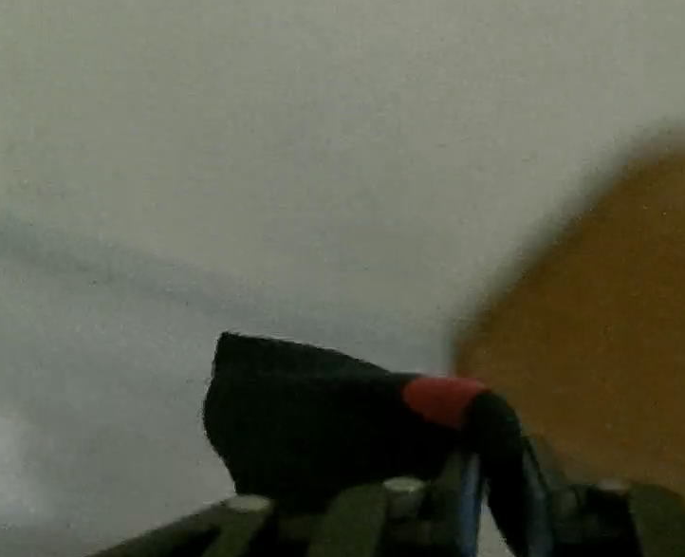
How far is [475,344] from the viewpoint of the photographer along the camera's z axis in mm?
486

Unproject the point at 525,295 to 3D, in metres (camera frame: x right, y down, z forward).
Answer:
(0.126, 0.012, 0.477)

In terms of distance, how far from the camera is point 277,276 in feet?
1.466

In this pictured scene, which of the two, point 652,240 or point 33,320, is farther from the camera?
point 652,240

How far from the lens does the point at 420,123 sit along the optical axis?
1.368 ft

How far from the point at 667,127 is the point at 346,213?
0.759ft

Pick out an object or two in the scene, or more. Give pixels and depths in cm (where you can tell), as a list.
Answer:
- black garment (312, 413)
- orange-brown square panel (658, 332): 48.3 cm
- short red band (442, 399)

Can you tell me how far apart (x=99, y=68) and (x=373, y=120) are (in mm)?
166

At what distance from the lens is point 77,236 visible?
413mm

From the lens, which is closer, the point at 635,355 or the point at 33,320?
the point at 33,320

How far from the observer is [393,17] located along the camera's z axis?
1.270 feet

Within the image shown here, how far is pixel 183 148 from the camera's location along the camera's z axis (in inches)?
15.79

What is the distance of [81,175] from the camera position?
397mm

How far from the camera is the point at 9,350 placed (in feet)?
1.036

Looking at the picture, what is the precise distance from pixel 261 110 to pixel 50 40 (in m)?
0.133

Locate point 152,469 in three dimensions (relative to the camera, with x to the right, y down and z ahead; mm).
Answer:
(-86, 81, 292)

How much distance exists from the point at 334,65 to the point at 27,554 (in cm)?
29.8
